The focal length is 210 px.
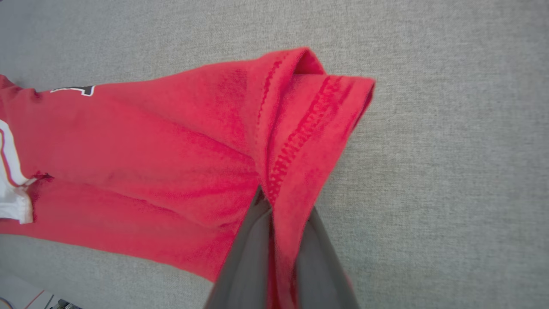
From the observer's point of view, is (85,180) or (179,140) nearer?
(179,140)

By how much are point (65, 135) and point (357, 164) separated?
250 millimetres

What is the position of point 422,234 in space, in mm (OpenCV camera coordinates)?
(80, 43, 110)

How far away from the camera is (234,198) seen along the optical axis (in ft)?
0.452

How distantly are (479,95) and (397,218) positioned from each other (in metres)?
0.080

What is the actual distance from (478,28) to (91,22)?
321mm

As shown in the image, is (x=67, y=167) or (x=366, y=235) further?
(x=67, y=167)

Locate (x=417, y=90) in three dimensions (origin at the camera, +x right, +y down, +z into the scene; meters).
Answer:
(0.082, -0.036, 0.118)

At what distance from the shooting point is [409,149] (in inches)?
4.56

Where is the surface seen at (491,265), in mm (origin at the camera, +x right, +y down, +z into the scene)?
(111, 57, 101)

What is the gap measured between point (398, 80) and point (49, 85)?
12.53 inches

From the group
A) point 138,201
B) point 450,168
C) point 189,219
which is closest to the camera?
point 450,168

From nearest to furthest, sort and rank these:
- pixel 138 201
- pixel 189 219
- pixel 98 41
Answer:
pixel 189 219 < pixel 138 201 < pixel 98 41

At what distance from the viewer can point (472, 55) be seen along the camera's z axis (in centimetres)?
11.4

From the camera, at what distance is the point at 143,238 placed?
15.9 centimetres

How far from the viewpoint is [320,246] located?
6.3 centimetres

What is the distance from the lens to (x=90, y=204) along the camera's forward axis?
0.176m

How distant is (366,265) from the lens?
116mm

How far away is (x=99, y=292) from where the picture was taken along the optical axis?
0.174 meters

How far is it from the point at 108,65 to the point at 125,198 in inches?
4.69

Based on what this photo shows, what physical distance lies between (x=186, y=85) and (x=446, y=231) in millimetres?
175

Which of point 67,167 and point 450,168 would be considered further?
point 67,167

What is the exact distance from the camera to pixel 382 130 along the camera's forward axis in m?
0.121
